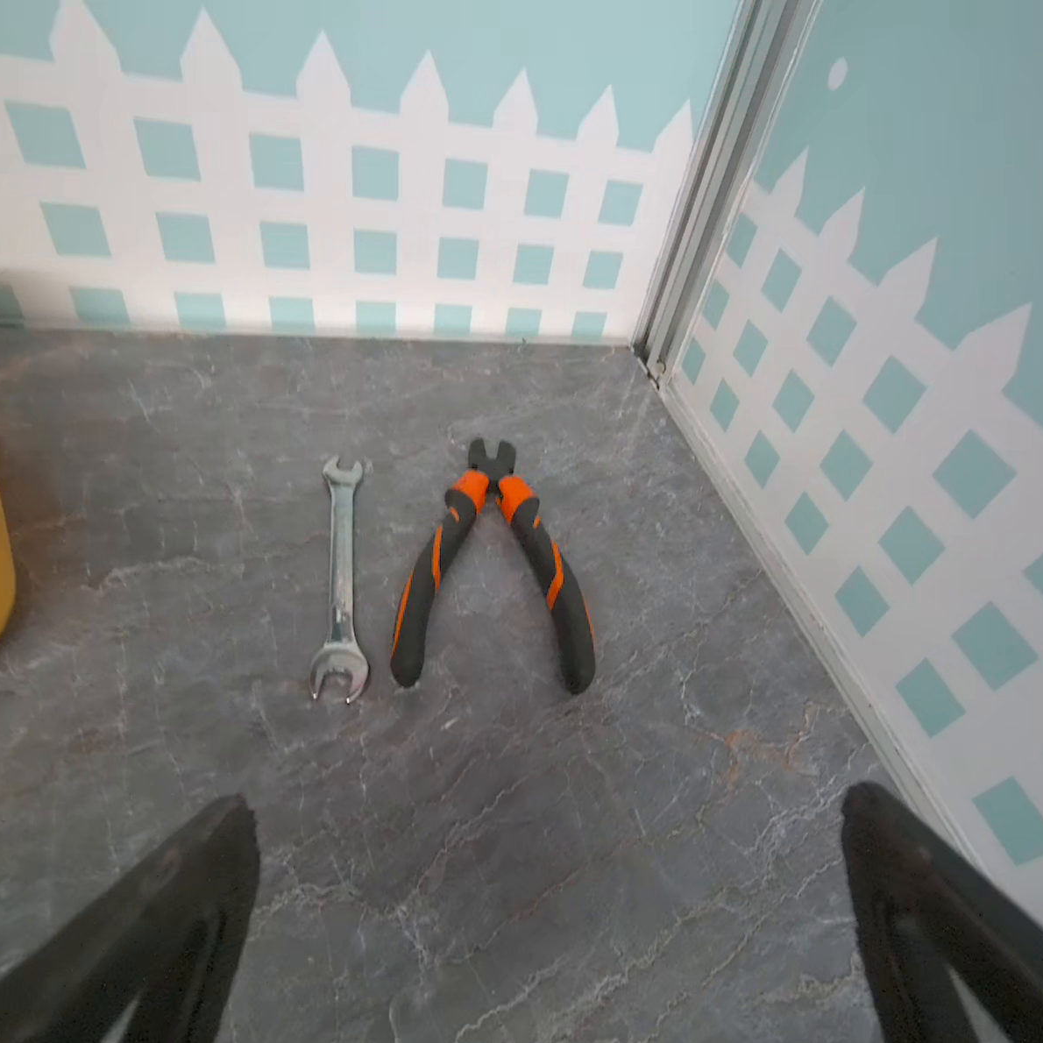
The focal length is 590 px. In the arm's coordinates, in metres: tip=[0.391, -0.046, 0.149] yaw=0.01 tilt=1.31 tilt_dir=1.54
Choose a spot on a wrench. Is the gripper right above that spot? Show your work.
Wrench: pixel (340, 575)
Where the gripper would land: (465, 1024)
Error right in the picture ~ -0.078 m
Error up in the picture ~ 0.154 m
Picture right, in the arm's axes = (cos(yaw), sin(yaw)) = (cos(0.01), sin(0.01)) = (1.000, 0.010)
Picture up, in the arm's axes = (-sin(yaw), cos(yaw)) = (-0.010, 1.000)
Move = error right * picture right + error up * picture up = -0.078 * (1.000, 0.010) + 0.154 * (-0.010, 1.000) = (-0.080, 0.153) m
Target = tip + move = (0.391, -0.046) + (-0.080, 0.153) = (0.311, 0.107) m
Distance to move = sqrt((-0.080)**2 + 0.153**2) = 0.173 m
Lined up (within 0.02 m)? 0.173 >= 0.02, so no
